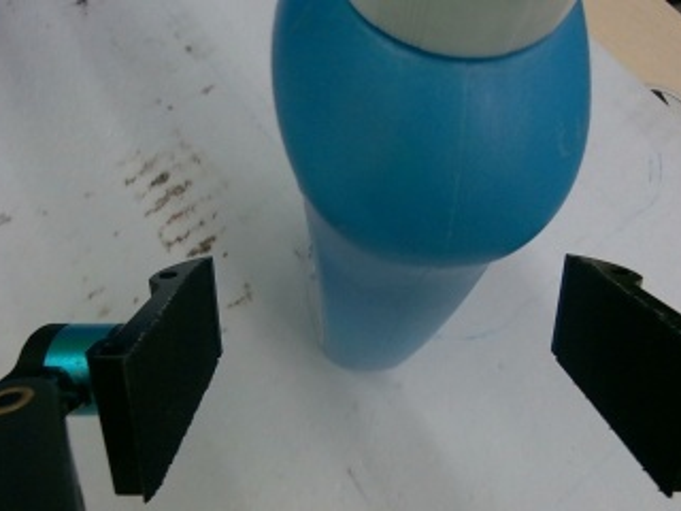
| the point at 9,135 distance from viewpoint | 24.6 cm |
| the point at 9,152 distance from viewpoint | 24.2 cm |
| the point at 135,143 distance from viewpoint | 24.7 cm |
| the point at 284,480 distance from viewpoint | 19.7 cm |
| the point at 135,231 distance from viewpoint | 23.1 cm |
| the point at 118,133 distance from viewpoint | 24.9 cm |
